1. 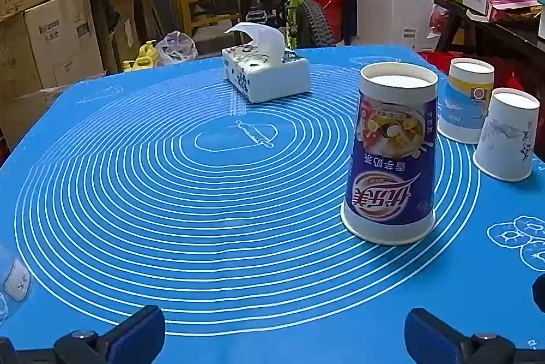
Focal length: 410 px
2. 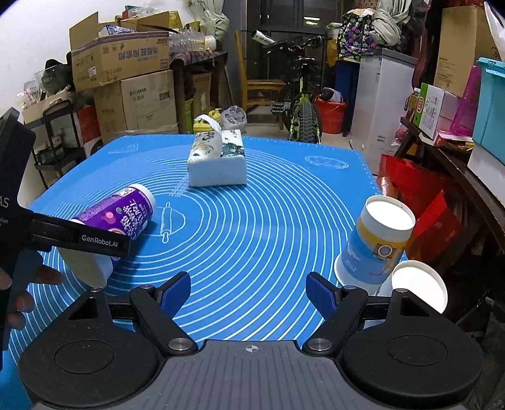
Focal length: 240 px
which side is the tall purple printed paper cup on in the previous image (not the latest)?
right
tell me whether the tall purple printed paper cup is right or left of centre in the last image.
left
